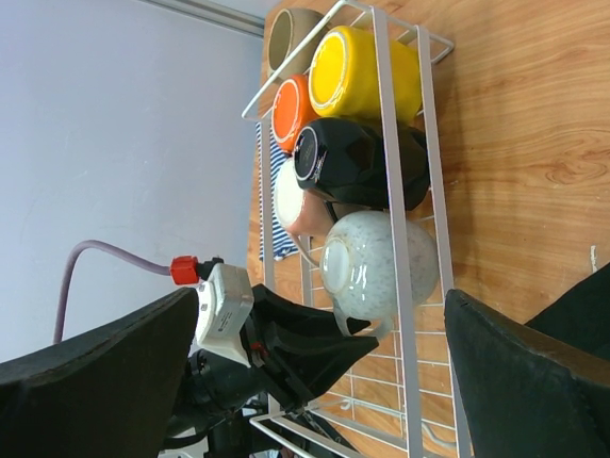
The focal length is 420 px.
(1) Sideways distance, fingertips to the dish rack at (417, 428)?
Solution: right: 7 cm
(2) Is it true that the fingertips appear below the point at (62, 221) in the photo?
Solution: yes
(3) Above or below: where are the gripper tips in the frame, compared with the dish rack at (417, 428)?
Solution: above
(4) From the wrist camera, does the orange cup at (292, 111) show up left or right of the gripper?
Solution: left
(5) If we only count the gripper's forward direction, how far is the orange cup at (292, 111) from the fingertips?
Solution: 31 cm
